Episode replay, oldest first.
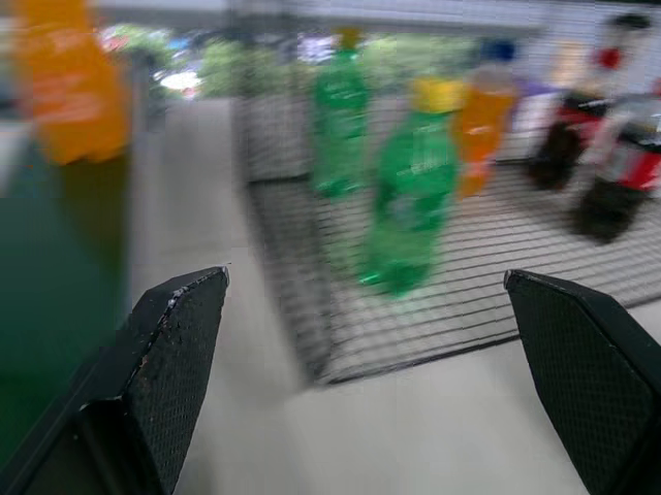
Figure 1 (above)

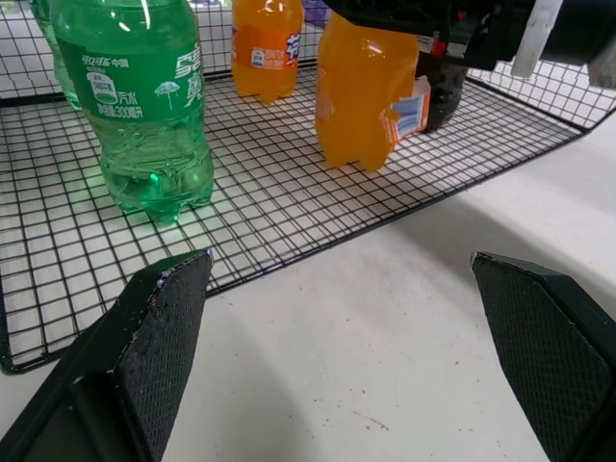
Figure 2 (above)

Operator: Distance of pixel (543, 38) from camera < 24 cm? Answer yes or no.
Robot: yes
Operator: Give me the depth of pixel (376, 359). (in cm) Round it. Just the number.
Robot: 17
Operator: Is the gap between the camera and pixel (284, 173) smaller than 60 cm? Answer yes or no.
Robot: yes
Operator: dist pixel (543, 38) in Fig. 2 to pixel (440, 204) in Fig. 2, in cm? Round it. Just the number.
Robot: 12
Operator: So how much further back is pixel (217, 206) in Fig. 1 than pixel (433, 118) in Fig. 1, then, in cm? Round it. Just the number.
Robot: 14
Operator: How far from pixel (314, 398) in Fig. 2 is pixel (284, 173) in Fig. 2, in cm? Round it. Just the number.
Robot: 17
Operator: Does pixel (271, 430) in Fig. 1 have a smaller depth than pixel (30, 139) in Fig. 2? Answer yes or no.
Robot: yes
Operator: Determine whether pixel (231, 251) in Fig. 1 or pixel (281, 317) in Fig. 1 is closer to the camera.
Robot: pixel (281, 317) in Fig. 1
